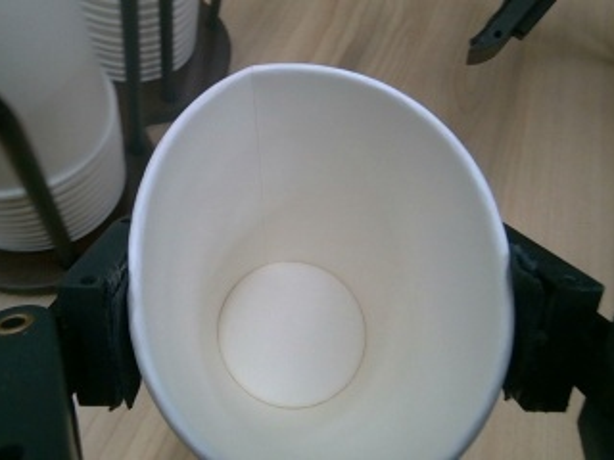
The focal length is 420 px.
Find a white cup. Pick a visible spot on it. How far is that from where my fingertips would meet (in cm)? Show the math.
Where the fingertips would meet: at (296, 257), depth: about 11.4 cm
White cup: at (321, 301), depth: about 12.6 cm
Forward = object depth - fingertip depth = 12.6 - 11.4 = 1.2 cm
Right of the fingertips: about 0.9 cm
Down from the fingertips: about 1.4 cm
Total distance = sqrt(forward^2 + right^2 + down^2) = sqrt(1.2^2 + 0.9^2 + 1.4^2) = 2.1 cm
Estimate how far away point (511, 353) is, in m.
0.07
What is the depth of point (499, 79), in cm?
30.7
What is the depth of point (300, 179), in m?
0.10
